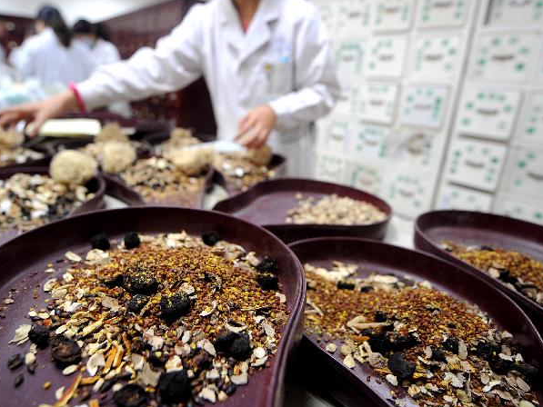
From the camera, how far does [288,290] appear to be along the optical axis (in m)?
0.55

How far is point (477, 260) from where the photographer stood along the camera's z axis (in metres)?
0.73

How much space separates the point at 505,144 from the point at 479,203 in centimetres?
48

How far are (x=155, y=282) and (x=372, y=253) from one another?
445 millimetres

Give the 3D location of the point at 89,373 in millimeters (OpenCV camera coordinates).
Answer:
(-220, 204, 421)

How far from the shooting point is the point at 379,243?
722 millimetres

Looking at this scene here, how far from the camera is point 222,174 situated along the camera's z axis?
3.56ft

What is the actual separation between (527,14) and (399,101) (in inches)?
38.8

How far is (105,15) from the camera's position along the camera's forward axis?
7.12 meters

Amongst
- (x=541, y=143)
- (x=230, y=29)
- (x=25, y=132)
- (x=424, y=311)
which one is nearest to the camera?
(x=424, y=311)

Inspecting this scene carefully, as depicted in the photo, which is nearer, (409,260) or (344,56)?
(409,260)

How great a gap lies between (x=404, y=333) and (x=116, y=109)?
4264 mm

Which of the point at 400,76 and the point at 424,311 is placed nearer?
the point at 424,311

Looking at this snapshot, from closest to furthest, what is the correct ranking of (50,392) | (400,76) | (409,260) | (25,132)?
(50,392) → (409,260) → (25,132) → (400,76)

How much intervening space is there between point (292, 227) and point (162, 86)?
1062mm

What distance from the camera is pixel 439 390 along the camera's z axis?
0.46 metres

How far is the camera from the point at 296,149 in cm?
162

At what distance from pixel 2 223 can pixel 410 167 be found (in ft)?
9.45

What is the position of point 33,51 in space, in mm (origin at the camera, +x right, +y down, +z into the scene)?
(-2512, -1612, 3398)

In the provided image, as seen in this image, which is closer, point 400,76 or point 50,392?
point 50,392

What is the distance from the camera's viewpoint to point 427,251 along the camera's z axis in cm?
75

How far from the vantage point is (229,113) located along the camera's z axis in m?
1.64

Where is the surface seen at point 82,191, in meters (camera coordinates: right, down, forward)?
(-0.52, -0.04, 0.93)
